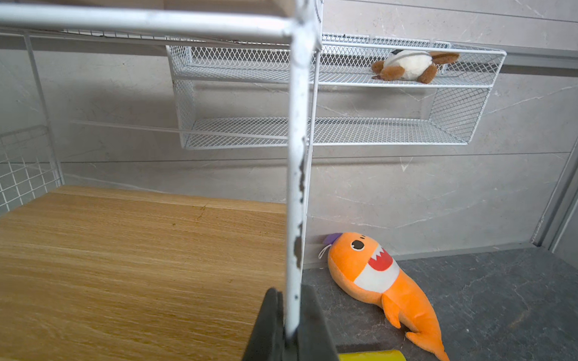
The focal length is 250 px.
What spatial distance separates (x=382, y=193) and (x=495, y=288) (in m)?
0.28

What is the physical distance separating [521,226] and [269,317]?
84.5cm

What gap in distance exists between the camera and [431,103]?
18.16 inches

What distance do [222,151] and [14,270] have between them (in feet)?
1.00

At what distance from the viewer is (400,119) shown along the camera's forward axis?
46.1cm

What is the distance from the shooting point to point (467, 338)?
1.433 feet

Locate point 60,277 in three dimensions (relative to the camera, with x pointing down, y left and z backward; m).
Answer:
(0.063, 0.160, -0.183)

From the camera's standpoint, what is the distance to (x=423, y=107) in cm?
47.3

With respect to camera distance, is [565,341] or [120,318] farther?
[565,341]

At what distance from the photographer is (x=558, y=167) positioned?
1.994ft

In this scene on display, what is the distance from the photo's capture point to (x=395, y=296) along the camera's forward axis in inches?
17.18

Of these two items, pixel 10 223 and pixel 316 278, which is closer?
pixel 10 223

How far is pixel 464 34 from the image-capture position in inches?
17.12

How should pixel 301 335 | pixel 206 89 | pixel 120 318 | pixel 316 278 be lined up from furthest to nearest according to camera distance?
pixel 316 278
pixel 206 89
pixel 120 318
pixel 301 335

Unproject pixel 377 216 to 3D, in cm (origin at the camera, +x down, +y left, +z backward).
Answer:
(7.3, -19.8, -57.4)

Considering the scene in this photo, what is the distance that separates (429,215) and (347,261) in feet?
0.89

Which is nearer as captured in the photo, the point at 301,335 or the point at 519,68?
the point at 301,335

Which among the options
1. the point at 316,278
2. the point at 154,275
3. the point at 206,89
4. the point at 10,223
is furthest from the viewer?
the point at 316,278

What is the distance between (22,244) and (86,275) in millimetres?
75

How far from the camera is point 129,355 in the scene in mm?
140

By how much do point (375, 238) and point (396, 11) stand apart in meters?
0.43

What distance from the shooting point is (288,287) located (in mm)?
67

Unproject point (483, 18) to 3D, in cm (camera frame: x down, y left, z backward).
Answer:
(-27.0, -34.5, -42.9)
